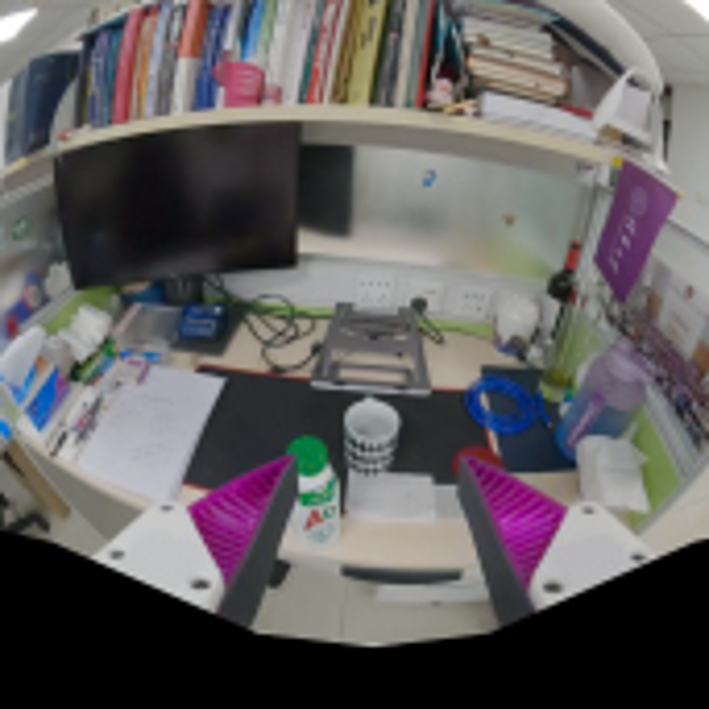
does the camera sit more than 70 cm from the books at (275,43)
no
Please give distance of the surface at (225,333) from the desk at (221,445). Give it in cm. Leave out the unit.
32.2
Depth estimate for the surface at (561,300), please. Give it in cm. Leave out the unit.
71.9
